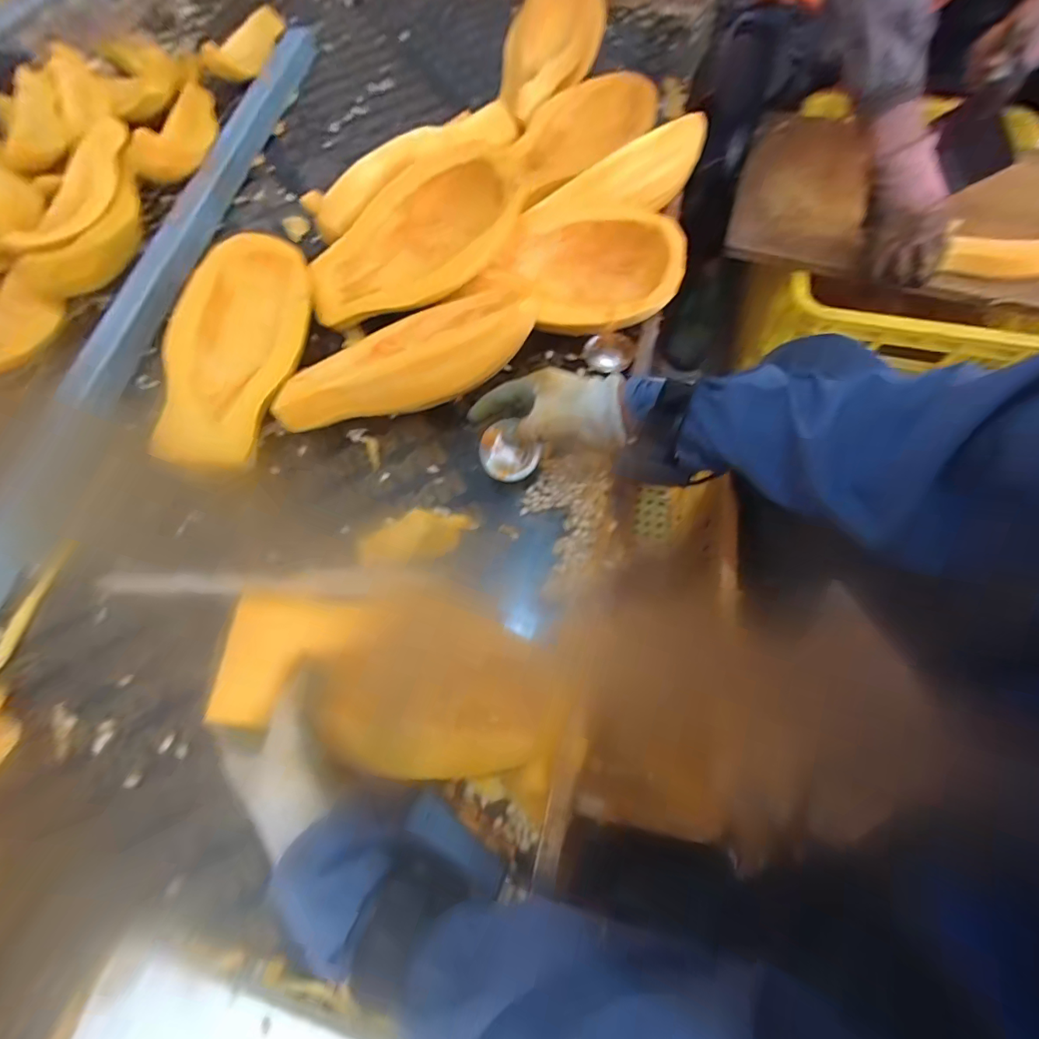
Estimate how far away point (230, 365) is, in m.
0.521
